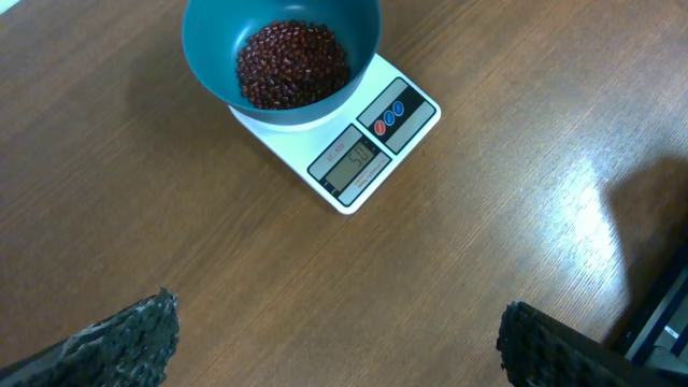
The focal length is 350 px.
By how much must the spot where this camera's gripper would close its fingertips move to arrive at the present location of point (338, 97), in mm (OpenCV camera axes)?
(-4, -112, 188)

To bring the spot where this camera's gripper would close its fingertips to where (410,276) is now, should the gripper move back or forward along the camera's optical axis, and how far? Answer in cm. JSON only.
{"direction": "forward", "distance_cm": 24.2}

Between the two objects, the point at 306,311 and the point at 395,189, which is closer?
the point at 306,311

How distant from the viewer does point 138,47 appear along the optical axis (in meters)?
0.409

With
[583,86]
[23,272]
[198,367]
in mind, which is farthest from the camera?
[583,86]

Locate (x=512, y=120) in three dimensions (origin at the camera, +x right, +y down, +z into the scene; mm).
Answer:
(182, -80, 378)

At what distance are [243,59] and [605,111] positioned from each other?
0.392m

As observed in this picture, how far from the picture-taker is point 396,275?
33.8 centimetres

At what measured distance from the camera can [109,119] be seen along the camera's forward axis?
0.385 metres

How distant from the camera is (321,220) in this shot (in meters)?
0.352

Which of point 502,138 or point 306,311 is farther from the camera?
point 502,138

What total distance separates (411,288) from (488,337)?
3.26 inches

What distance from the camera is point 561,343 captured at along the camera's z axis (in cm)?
7.3

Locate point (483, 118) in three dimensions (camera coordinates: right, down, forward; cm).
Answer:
(15.1, -8.2, 37.9)

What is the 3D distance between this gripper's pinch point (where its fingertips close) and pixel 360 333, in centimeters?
25.0

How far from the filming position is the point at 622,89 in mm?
386

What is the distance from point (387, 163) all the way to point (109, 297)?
302mm

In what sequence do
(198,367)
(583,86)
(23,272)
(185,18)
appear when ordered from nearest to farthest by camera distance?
(185,18), (198,367), (23,272), (583,86)

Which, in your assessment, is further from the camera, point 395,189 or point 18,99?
point 18,99

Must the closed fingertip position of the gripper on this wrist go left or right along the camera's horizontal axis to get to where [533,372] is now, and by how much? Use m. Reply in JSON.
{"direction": "right", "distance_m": 0.047}

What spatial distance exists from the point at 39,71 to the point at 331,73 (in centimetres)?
34.8

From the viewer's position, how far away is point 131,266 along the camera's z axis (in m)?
0.343

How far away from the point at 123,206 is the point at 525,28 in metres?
0.491

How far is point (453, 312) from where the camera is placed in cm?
32.9

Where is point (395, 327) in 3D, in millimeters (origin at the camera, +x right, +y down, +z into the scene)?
(47, 125, 326)

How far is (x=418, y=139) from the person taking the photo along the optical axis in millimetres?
358
